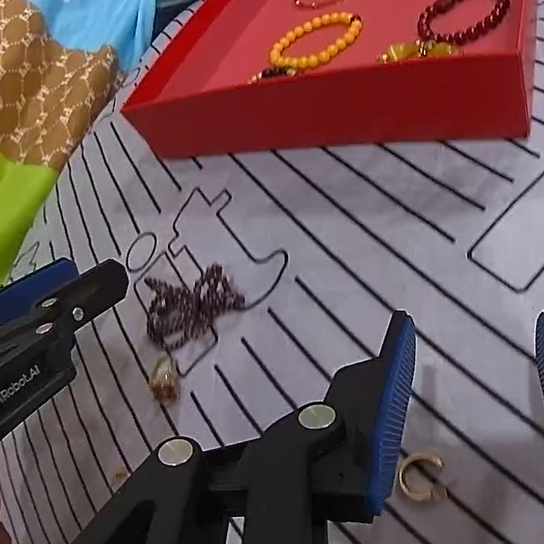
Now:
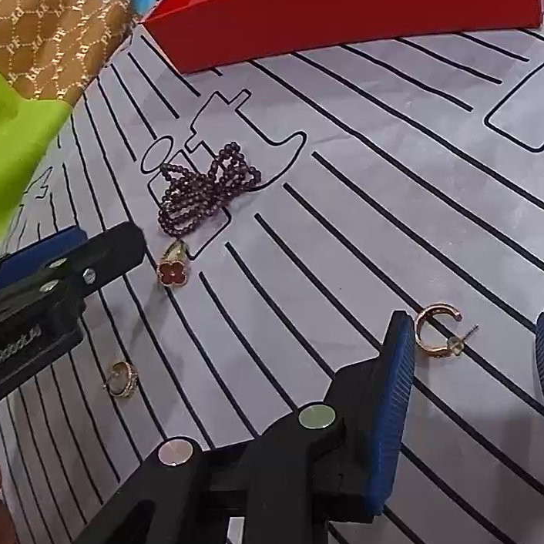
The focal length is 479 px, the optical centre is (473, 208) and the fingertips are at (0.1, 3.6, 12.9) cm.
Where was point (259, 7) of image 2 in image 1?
[237, 107]
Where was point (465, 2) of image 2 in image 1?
[449, 114]
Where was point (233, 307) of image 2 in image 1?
[223, 428]
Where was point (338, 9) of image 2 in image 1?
[319, 114]
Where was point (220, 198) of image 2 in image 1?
[206, 316]
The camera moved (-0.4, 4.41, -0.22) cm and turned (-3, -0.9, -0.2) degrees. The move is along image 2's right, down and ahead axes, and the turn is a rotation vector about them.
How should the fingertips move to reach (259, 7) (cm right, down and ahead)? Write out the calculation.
Match in image 1: (237, 107)
Lens distortion: too large to triangulate
Estimated depth ≈ 22.0 cm
Right of the camera ≈ -11.4 cm
Down from the camera ≈ -10.7 cm
Offset = (right, down, depth) - fingertips = (-11.4, -10.7, 22.0) - (0.1, 3.6, 12.9) = (-11.5, -14.3, 9.1) cm
Between the fingers? no
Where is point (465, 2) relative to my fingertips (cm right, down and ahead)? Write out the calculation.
Match in image 1: (449, 114)
Lens distortion: too large to triangulate
Estimated depth ≈ 21.1 cm
Right of the camera ≈ -0.4 cm
Down from the camera ≈ -9.7 cm
Offset = (right, down, depth) - fingertips = (-0.4, -9.7, 21.1) - (0.1, 3.6, 12.9) = (-0.5, -13.3, 8.2) cm
Between the fingers? no
